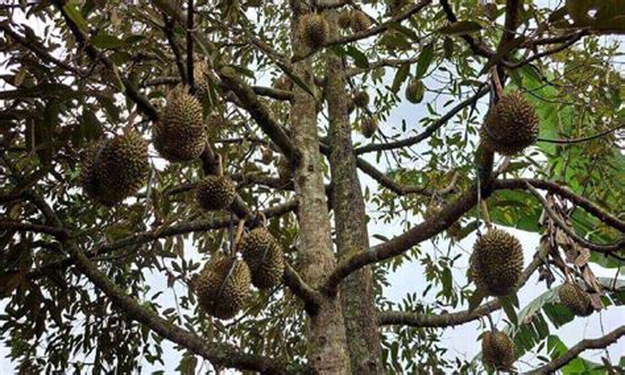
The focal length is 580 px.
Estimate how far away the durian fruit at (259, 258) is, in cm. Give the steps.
Edge pixels: (253, 228), (274, 286)
Physical span ≈ 17.7 cm
Apparent span = √((274 - 253)² + (286 - 228)²) = 62 px
Distance = focal length · physical span / apparent span = 580 · 17.7 / 62 = 165.6 cm
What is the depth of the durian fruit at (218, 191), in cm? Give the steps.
Edge pixels: (195, 193), (236, 193)
Physical span ≈ 11.7 cm
Apparent span = 236 - 195 = 41 px
Distance = focal length · physical span / apparent span = 580 · 11.7 / 41 = 165.5 cm
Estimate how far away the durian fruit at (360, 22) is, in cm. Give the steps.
Edge pixels: (357, 10), (357, 32)
Physical span ≈ 13.3 cm
Apparent span = 32 - 10 = 22 px
Distance = focal length · physical span / apparent span = 580 · 13.3 / 22 = 350.6 cm
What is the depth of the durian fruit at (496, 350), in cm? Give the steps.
Edge pixels: (497, 329), (497, 370)
Physical span ≈ 16.0 cm
Apparent span = 370 - 329 = 41 px
Distance = focal length · physical span / apparent span = 580 · 16.0 / 41 = 226.3 cm
